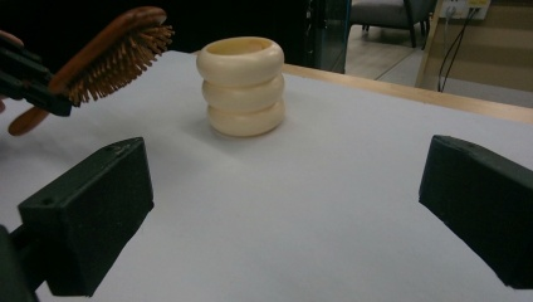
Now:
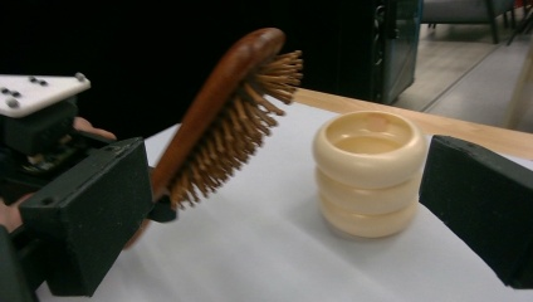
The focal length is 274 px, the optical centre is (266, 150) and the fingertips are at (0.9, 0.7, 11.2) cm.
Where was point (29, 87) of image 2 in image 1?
out of view
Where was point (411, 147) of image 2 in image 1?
[269, 52]
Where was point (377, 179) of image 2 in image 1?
[243, 75]
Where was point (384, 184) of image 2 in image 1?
[250, 80]
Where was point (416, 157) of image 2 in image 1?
[274, 59]
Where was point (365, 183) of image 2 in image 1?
[235, 80]
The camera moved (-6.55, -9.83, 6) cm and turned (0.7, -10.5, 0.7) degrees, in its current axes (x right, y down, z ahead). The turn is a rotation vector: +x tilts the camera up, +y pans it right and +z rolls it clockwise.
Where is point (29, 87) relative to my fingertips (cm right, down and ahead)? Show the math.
Match in image 1: out of view, so can't triangulate
Depth ≈ 19.4 cm
Right of the camera = (x - centre x) * depth / focal length = (29 - 266) * 19.4 / 274 = -16.8 cm
Down from the camera = (y - centre y) * depth / focal length = (87 - 150) * 19.4 / 274 = -4.5 cm
From the fingertips = (right, down, depth) - fingertips = (-16.8, -4.5, 19.4) - (0.9, 0.7, 11.2) = (-17.7, -5.2, 8.2) cm
Is that point where the fingertips would close? no
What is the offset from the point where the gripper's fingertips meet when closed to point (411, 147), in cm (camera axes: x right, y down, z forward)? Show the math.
Match in image 1: (269, 52)
Lens distortion: small
Corrected for the turn = (269, 52) rotated by (-0.7, 10.5, -0.7) degrees = (319, 54)
Shift in y = 54 - 147 = -93 px
Pixels from centre = 54 - 150 = -96 px
Depth = (focal length * move down - pixels from centre * move ahead) / shift = (274 * (-9.83) - (-96) * 6) / (-93) = (-2693.42 - (-576)) / (-93) = -2117.42 / (-93) = 22.8 cm
Right of the camera = (x - centre x) * depth / focal length = (411 - 266) * 22.8 / 274 = 12.1 cm
Down from the camera = (y - centre y) * depth / focal length = (147 - 150) * 22.8 / 274 = -0.2 cm
From the fingertips = (right, down, depth) - fingertips = (12.1, -0.2, 22.8) - (0.9, 0.7, 11.2) = (11.2, -0.9, 11.6) cm
Is that point where the fingertips would close? no
